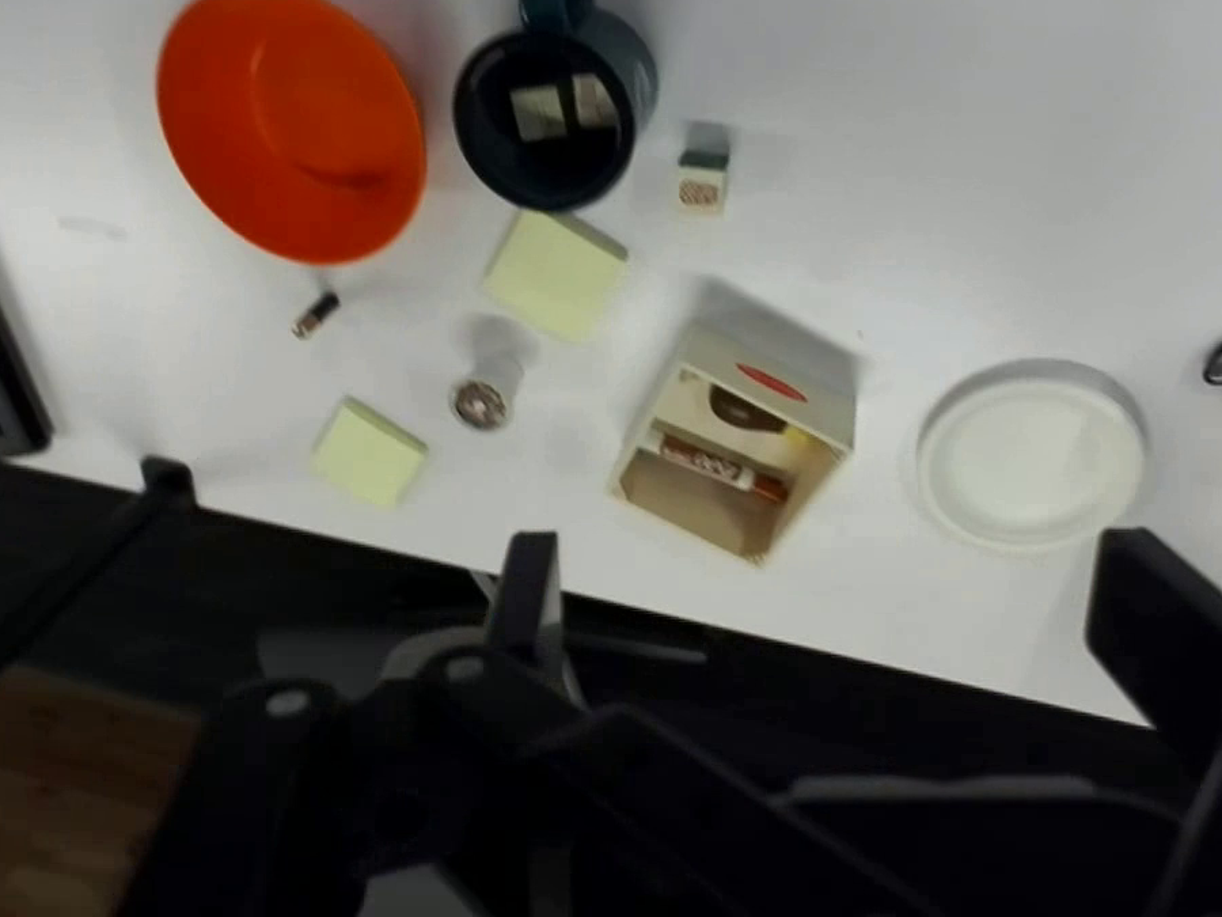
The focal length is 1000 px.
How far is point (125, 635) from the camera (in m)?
2.395
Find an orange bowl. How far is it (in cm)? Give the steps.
Position in the image: (288, 110)
Edges: (192, 188), (389, 57)
Apparent size = √((389 − 192)² + (188 − 57)²) = 237 px
Real size ≈ 15.4 cm
Distance = focal length × real size / apparent size = 1000 × 15.4 / 237 = 65.0 cm
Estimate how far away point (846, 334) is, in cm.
67.7
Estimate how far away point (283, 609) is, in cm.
222.4
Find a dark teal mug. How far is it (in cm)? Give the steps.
Position in the image: (560, 83)
Edges: (499, 193), (609, 12)
Apparent size = √((609 − 499)² + (193 − 12)²) = 212 px
Real size ≈ 11.8 cm
Distance = focal length × real size / apparent size = 1000 × 11.8 / 212 = 55.7 cm
